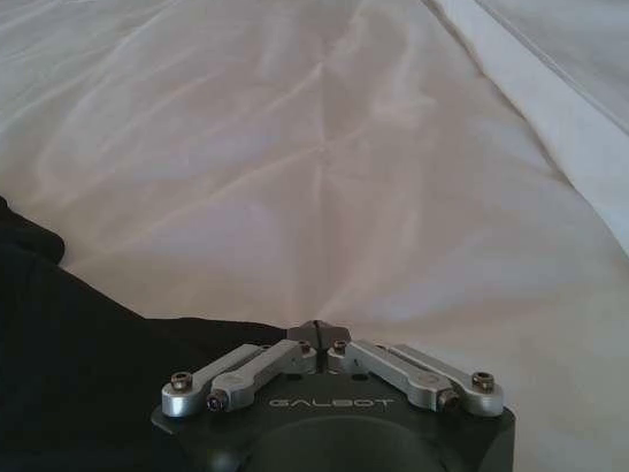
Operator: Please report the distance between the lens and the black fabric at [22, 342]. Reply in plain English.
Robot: I'd estimate 18.2 cm.
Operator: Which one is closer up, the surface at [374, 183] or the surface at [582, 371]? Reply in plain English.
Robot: The surface at [582, 371] is closer to the camera.
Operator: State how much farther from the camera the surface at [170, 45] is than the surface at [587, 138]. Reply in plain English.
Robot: The surface at [170, 45] is farther by 24.8 cm.
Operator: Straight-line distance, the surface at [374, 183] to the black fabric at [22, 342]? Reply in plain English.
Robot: Straight line: 21.2 cm.
